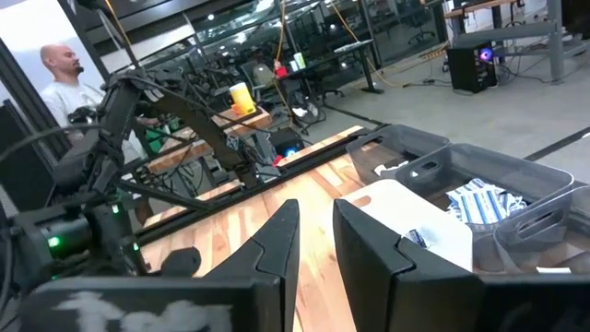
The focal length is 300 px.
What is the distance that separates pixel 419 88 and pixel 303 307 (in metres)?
4.058

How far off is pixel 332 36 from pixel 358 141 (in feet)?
13.406

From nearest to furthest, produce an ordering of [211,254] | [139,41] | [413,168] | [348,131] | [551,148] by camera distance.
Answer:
[413,168], [211,254], [348,131], [551,148], [139,41]

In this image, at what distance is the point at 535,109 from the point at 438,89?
1.344 metres

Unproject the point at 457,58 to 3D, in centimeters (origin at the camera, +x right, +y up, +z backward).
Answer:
(177.2, 114.9, -322.6)

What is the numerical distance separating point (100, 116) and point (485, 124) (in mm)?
2787

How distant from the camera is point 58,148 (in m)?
0.676

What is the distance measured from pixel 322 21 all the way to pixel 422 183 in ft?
13.969

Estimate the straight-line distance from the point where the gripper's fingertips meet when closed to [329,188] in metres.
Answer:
0.599

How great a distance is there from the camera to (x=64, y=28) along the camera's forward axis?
2.258 metres

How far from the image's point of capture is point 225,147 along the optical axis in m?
0.746

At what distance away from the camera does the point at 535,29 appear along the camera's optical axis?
102.05 inches

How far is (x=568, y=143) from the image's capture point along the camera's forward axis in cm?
188.4

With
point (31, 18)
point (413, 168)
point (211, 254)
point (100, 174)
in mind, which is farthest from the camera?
point (31, 18)

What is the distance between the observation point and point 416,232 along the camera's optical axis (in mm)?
442

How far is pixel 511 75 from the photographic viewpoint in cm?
314.5

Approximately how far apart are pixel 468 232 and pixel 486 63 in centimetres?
345.6

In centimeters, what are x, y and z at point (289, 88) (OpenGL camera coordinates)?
(-5.1, 105.4, -418.5)

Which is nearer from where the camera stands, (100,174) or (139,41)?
(100,174)

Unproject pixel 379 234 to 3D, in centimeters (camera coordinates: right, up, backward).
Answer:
(2.2, -1.8, -7.8)

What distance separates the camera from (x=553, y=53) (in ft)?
8.438

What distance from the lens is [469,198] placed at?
442 millimetres

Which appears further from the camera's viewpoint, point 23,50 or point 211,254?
point 23,50

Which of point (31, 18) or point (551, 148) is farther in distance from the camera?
point (31, 18)

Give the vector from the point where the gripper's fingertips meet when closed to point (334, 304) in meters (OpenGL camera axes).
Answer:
(0.044, -0.169, -0.294)

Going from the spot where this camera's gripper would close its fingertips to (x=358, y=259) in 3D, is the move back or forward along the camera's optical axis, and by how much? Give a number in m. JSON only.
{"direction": "back", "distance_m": 0.028}

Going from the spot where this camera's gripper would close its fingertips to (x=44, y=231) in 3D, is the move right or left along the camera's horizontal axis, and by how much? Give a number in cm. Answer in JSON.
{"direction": "left", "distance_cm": 28.3}
